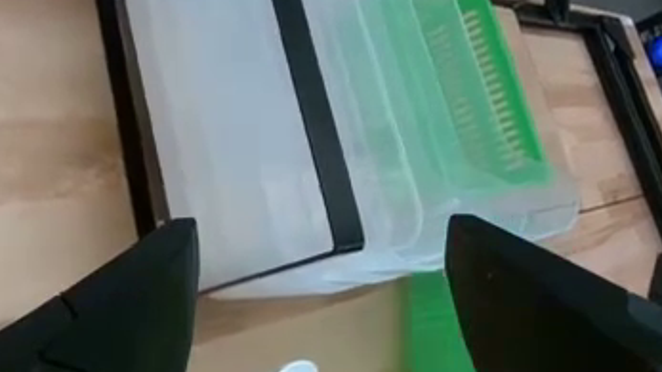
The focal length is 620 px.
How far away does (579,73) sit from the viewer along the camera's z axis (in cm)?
76.1

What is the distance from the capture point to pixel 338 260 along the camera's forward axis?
0.632 feet

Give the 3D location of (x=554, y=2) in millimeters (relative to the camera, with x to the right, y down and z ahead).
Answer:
(249, -207, 708)

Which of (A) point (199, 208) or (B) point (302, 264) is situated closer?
(B) point (302, 264)

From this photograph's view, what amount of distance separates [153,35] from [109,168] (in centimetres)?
8.4

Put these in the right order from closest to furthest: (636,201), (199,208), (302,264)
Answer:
(302,264)
(199,208)
(636,201)

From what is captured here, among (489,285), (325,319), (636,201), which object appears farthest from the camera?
(636,201)

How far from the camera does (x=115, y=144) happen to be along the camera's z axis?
12.92 inches

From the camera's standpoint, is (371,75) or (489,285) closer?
(489,285)

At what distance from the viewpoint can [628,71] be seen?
2.700ft

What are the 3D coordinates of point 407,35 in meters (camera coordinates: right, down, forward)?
(0.041, -0.084, 0.343)

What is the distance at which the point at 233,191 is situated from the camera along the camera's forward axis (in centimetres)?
23.2

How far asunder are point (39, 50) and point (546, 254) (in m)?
0.298

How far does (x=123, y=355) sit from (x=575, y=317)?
51mm

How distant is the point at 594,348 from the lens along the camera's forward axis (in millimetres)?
70

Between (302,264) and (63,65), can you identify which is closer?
(302,264)

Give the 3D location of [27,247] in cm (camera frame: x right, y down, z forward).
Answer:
(-14.5, 2.9, 28.3)

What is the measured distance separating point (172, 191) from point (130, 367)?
0.212 meters

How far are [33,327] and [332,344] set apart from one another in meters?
0.340

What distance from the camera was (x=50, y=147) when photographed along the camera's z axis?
0.302m

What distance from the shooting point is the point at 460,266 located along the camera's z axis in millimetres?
103

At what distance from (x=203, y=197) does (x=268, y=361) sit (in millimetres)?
142

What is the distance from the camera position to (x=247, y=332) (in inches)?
13.92
